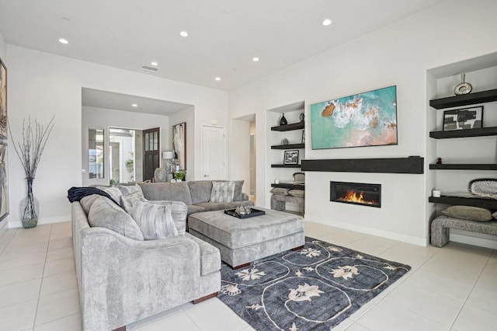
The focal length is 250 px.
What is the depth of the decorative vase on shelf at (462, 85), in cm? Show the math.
Endpoints: (463, 73), (463, 95)
Physical span ≈ 29.8 cm
Span in pixels = 95 − 73 = 22 px
Depth = focal length × physical span / span in pixels = 250 × 29.8 / 22 = 338.6 cm
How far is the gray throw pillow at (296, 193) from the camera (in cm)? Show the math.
Endpoints: (288, 192), (304, 194)
Physical span ≈ 35.7 cm
Span in pixels = √((304 − 288)² + (194 − 192)²) = 16 px
Depth = focal length × physical span / span in pixels = 250 × 35.7 / 16 = 557.8 cm
